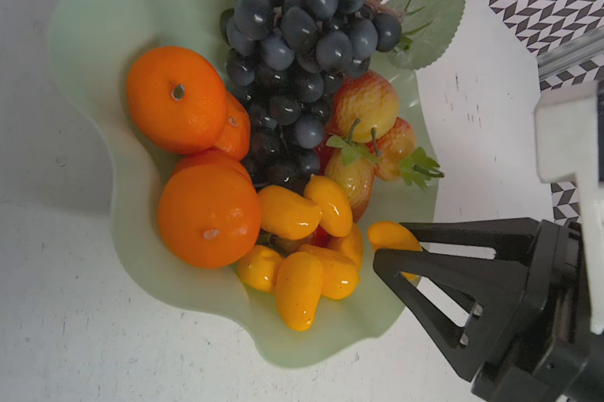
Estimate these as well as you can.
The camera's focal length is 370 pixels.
To crop the tangerine at (173, 85) out of the photo while keeping the soft green leaf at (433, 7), which edge should you trim from: top or bottom?
Answer: bottom
If this shot were printed on clear film and looked at from the front, would the tangerine at (173, 85) appear on the right or left of the soft green leaf?
Answer: left
For the soft green leaf to be kept by the crop, which half of the frame should be trimmed off, left or right?
Answer: left
Pushing the tangerine at (173, 85) from its left side in the image, would it travel toward the middle or the edge of the photo?
Answer: the middle
